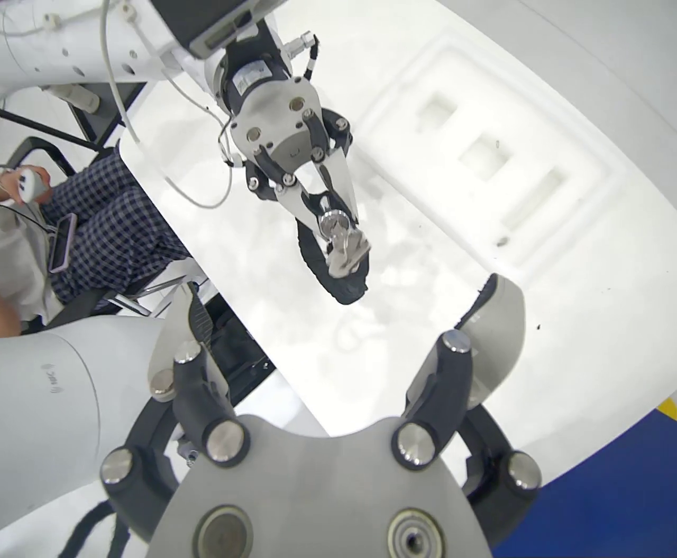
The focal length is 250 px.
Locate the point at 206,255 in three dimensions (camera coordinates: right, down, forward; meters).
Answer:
(-0.236, -0.024, 0.483)

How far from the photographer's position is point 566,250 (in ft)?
1.078

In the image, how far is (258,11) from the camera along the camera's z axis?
12.5cm

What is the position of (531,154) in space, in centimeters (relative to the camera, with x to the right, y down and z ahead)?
(26.6, -14.9, 31.4)

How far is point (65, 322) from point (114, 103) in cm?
73.1

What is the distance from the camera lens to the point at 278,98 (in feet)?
0.626

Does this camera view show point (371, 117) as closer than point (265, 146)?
No

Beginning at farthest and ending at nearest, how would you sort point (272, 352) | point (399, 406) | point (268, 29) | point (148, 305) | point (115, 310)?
point (148, 305) → point (115, 310) → point (272, 352) → point (399, 406) → point (268, 29)

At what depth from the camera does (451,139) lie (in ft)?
1.115

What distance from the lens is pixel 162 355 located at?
8.6cm

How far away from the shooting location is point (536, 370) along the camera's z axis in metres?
0.343

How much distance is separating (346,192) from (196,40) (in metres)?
0.112

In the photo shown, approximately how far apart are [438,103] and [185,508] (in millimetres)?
445

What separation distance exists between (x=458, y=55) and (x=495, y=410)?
515 millimetres

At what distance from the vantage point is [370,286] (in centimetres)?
40.4

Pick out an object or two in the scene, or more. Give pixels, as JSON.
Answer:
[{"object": "key", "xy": [347, 253]}]

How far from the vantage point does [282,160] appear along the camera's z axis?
199mm
